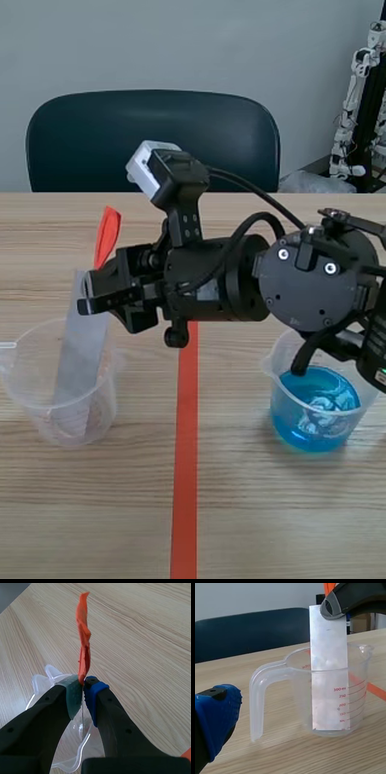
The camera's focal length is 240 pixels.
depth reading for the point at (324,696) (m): 0.236
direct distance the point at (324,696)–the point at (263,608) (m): 1.702
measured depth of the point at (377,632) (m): 0.712
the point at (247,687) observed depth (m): 0.433
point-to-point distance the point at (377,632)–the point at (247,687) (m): 0.465
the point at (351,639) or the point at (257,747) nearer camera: point at (257,747)
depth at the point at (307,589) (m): 2.015
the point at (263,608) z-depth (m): 1.838
